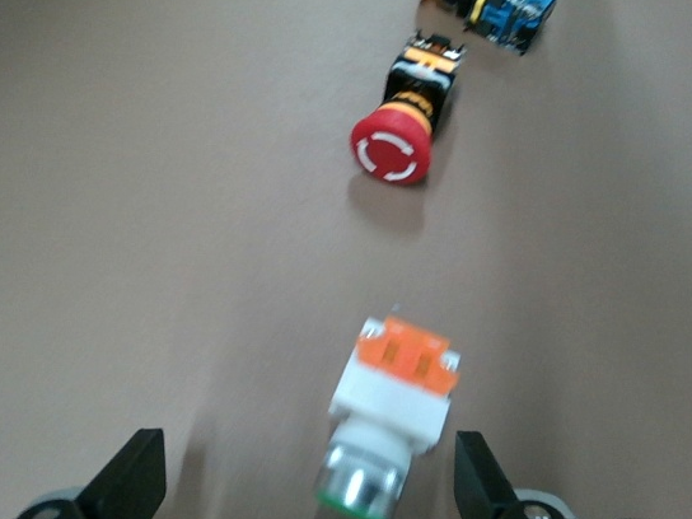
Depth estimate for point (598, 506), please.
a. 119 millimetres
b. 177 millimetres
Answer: b.
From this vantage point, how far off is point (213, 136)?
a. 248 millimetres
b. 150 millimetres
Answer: a.
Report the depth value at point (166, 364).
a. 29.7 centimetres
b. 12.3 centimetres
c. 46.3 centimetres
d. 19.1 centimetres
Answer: d.
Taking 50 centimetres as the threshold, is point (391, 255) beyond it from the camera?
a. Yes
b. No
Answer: b.
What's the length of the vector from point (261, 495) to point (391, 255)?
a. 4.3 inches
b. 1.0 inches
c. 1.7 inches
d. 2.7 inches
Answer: a.
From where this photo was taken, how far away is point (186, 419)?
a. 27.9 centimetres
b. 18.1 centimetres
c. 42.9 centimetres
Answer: b.
